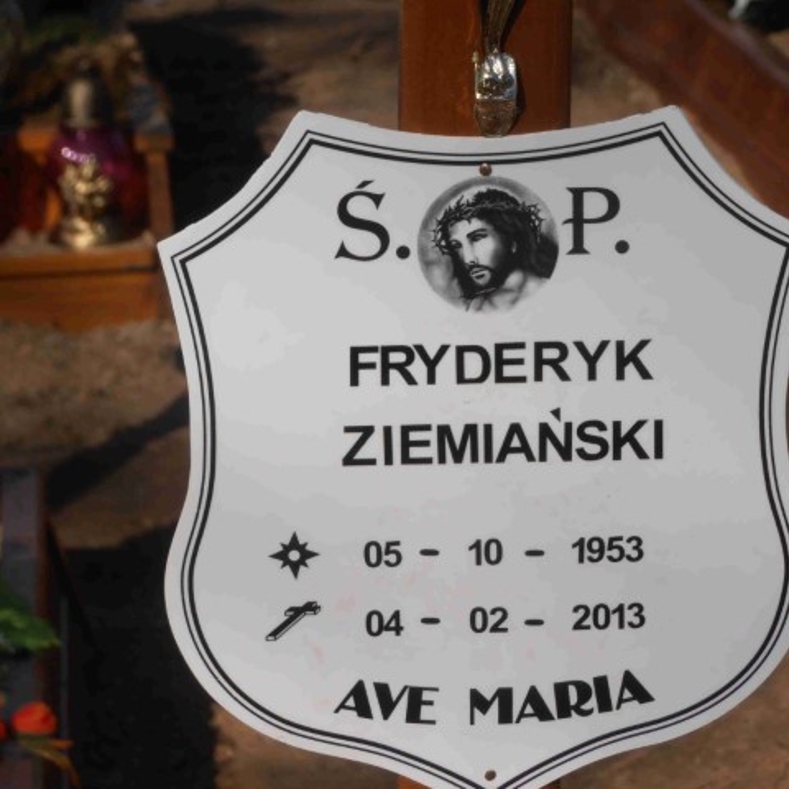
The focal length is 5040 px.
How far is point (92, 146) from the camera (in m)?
7.04
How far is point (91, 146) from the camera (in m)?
7.04
